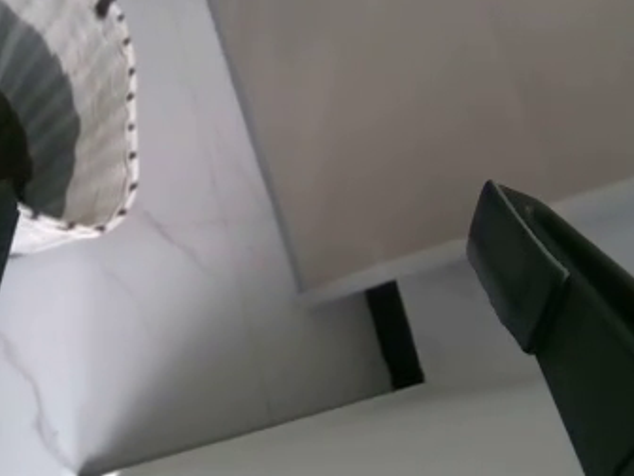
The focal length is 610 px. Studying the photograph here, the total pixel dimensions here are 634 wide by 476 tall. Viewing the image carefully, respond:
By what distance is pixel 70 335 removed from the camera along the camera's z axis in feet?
3.085

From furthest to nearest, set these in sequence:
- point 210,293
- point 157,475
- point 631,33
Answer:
point 210,293, point 631,33, point 157,475

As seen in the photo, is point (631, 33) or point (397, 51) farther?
point (397, 51)

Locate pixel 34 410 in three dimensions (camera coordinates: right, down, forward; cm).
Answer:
(-42.5, 26.4, 86.9)

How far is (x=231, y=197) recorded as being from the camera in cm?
127.3

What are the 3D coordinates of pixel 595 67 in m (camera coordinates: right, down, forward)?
(0.405, -0.255, 0.985)

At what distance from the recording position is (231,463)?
786mm

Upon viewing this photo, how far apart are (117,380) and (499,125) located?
2.491 ft

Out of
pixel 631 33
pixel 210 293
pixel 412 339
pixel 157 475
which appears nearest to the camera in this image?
pixel 157 475

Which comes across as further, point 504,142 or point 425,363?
point 425,363

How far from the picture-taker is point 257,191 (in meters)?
1.329

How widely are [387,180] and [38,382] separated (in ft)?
2.356

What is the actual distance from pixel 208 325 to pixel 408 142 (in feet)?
1.647

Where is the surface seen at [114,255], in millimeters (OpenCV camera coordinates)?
(-358, 32, 1037)

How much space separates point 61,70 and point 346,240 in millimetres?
685

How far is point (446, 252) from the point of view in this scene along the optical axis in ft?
3.740

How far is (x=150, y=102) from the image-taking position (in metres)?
1.207

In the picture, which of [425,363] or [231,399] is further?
[425,363]

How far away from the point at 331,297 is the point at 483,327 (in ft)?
0.985

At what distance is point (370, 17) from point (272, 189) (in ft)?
1.329

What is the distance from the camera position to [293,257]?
52.44 inches

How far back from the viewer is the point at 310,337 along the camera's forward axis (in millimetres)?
1309

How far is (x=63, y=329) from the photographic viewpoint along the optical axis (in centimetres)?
93.5
